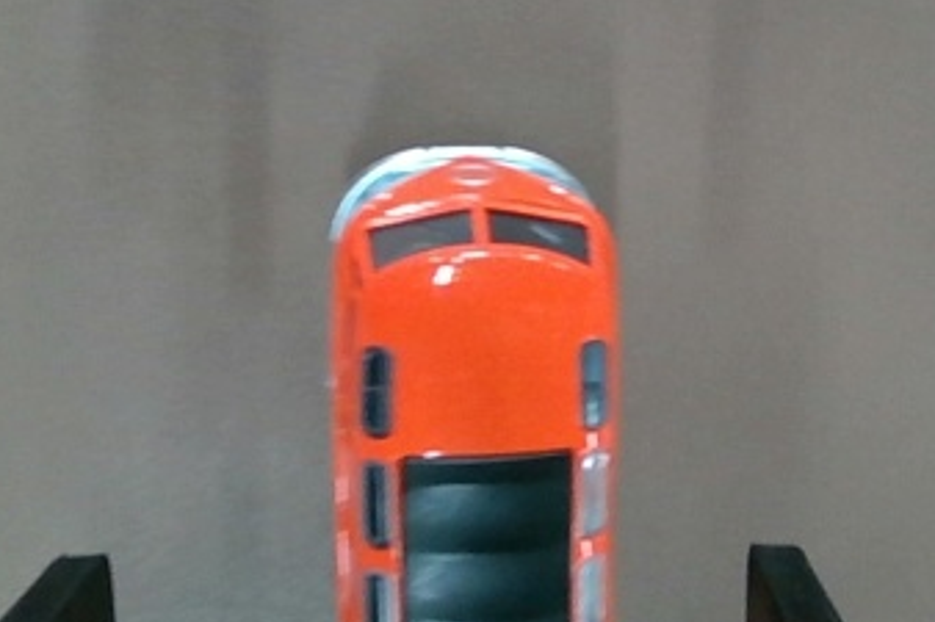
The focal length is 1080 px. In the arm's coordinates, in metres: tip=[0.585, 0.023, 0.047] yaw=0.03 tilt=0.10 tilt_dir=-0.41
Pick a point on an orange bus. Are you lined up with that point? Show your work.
Orange bus: at (477, 460)
Spot straight below the gripper: (435, 561)
Offset right in the image ~ 0.007 m
Offset up in the image ~ 0.016 m
Image right, in the arm's axes = (cos(yaw), sin(yaw)) = (cos(0.03), sin(0.03)) = (1.000, 0.030)
Image up, in the arm's axes = (-sin(yaw), cos(yaw)) = (-0.030, 1.000)
Move = offset right * image right + offset up * image up = 0.007 * (1.000, 0.030) + 0.016 * (-0.030, 1.000) = (0.007, 0.016) m
Target = tip + move = (0.585, 0.023) + (0.007, 0.016) = (0.592, 0.039) m
Distance to move = sqrt(0.007**2 + 0.016**2) = 0.017 m
Lined up (within 0.02 m)? 0.017 < 0.02, so yes
